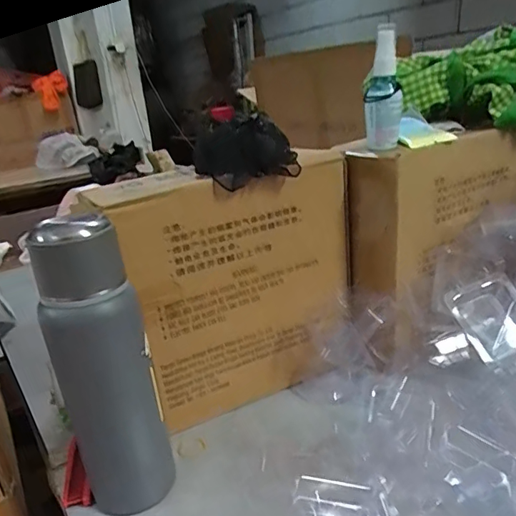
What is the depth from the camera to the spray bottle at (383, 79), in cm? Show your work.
Edge pixels: (383, 24), (383, 150)
True span across the line of sight ≈ 13.5 cm
Span in the image = 150 − 24 = 126 px
Focal length ≈ 490 px
Distance from the camera = focal length × true span / span in the image = 490 × 13.5 / 126 = 52.5 cm
